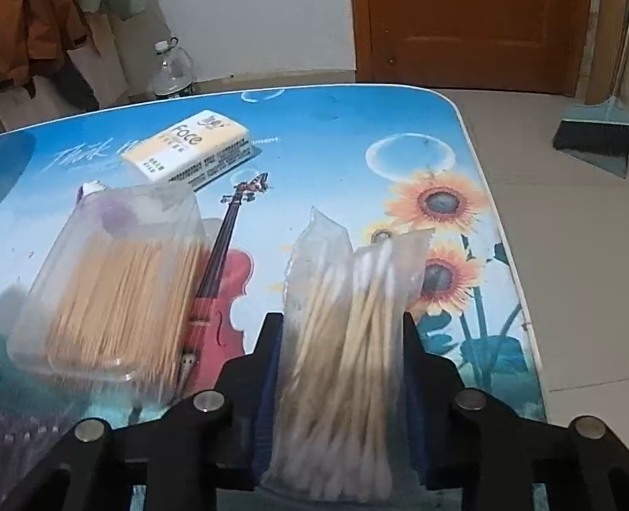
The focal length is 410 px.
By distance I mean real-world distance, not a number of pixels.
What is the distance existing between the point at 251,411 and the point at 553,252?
953mm

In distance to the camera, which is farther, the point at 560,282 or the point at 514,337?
the point at 560,282

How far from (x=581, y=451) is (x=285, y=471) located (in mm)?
78

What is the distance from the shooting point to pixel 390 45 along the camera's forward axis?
1.300m

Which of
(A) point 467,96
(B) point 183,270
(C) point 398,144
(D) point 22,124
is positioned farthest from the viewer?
(A) point 467,96

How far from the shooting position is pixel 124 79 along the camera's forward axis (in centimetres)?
149.4

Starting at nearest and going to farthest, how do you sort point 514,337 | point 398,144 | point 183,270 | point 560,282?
point 514,337 < point 183,270 < point 398,144 < point 560,282

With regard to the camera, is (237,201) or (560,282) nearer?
(237,201)

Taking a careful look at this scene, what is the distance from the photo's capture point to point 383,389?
0.342 feet

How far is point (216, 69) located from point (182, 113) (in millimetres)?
1365

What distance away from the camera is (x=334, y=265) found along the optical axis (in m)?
0.123

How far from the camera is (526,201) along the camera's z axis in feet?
3.162

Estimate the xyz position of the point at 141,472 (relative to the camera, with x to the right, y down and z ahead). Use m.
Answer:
(-0.033, 0.042, 0.064)

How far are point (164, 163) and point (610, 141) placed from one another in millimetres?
1301

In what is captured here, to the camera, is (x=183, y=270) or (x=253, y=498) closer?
(x=253, y=498)

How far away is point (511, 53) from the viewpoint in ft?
4.063

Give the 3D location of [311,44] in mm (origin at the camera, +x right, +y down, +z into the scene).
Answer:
(-20, -776, 1352)

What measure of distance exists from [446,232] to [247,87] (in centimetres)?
150.1

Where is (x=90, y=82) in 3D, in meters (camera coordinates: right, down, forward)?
(-0.844, -0.616, 1.233)

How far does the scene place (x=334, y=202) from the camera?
0.632ft

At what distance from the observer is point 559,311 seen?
0.732 metres

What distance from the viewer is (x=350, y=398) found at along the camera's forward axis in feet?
0.342

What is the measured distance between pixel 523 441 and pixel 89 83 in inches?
63.17
